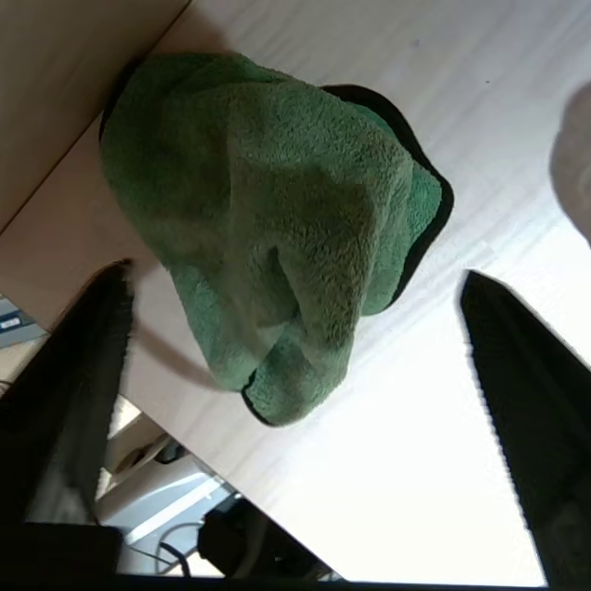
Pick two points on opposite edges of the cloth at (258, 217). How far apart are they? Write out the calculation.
Real size ≈ 13.5 cm
Opposite edges: (165, 268), (412, 134)
Size in the image = √((412 - 165)² + (268 - 134)²) = 281 px
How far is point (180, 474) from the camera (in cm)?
95.7
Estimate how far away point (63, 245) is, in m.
0.285
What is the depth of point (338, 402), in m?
0.313
